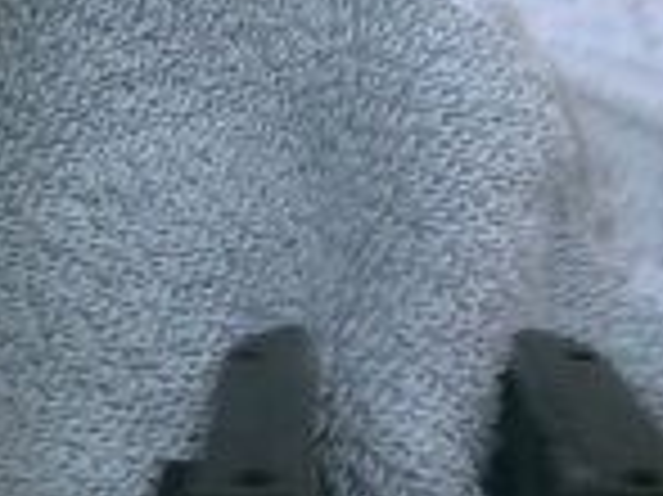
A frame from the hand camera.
Query: Depth reading at pixel column 575, row 38, in centimeters? Leave out the unit.
Result: 16.3
Query: Camera distance of pixel column 268, row 128, in centimeters? Leave out the unit.
Result: 13.8
Query: How much distance separates the camera from pixel column 502, row 101, in centimeters? Leave out the unit.
Result: 12.3
Query: the depth at pixel column 60, row 489, in centimeters? Leave out the unit.
Result: 10.8
Query: how far apart pixel column 340, row 11 and pixel column 656, row 299
Give it in centimeters. Leave out the unit.
Result: 5.8
